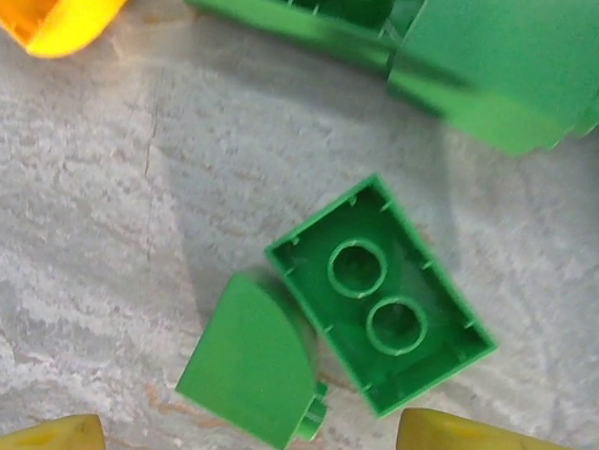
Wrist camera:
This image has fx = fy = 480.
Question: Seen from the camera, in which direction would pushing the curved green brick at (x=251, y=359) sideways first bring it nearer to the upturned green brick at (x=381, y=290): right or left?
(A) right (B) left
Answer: A

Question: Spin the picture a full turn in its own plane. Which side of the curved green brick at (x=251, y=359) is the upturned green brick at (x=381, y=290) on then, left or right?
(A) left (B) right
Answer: B

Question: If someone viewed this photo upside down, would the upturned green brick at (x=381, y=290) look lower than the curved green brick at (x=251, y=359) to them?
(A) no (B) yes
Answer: B

